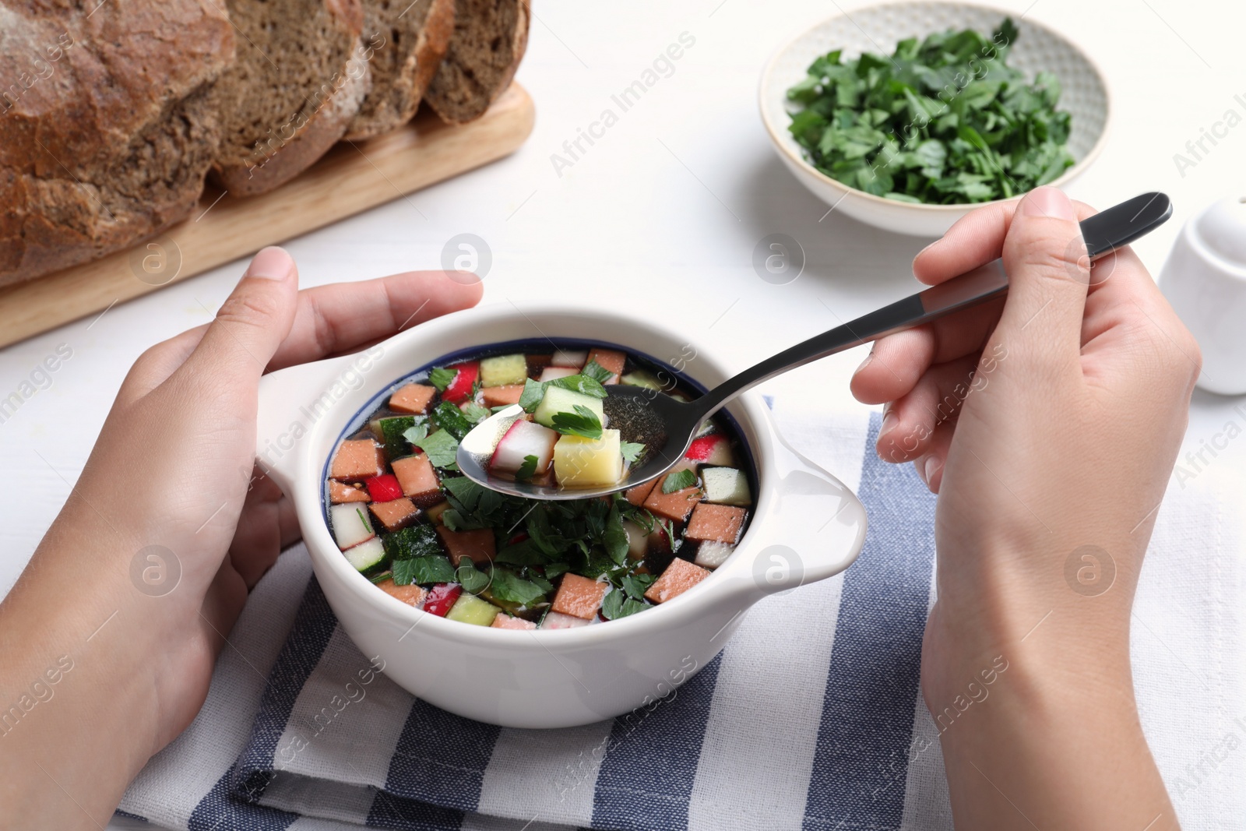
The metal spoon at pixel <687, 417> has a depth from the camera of 40.1 centimetres.
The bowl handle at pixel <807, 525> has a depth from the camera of 36.0 centimetres.
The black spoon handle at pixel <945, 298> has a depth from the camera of 41.1 centimetres.
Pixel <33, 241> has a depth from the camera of 51.7 centimetres.
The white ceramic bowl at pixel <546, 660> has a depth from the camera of 34.6 centimetres.
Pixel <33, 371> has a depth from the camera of 53.1 centimetres.
